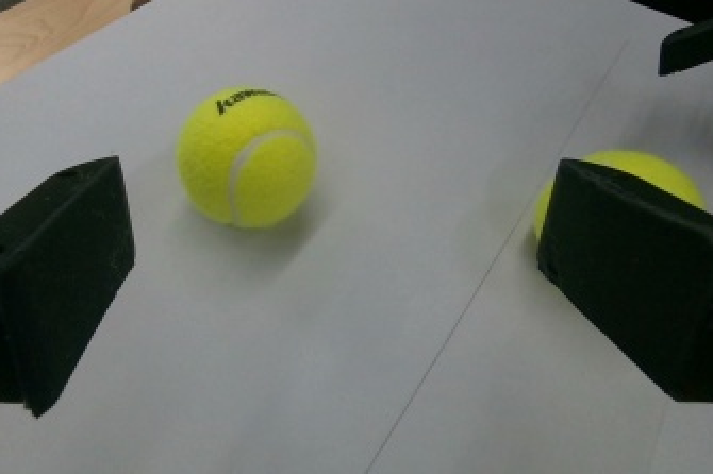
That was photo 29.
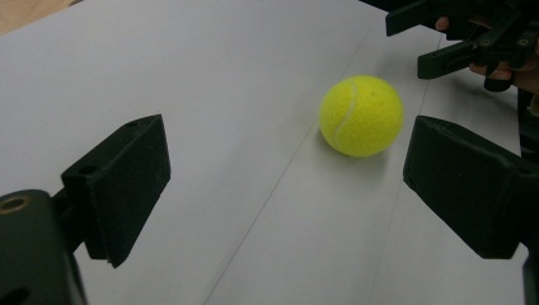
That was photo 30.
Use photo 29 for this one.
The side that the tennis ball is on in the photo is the left.
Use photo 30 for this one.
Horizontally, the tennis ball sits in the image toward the right.
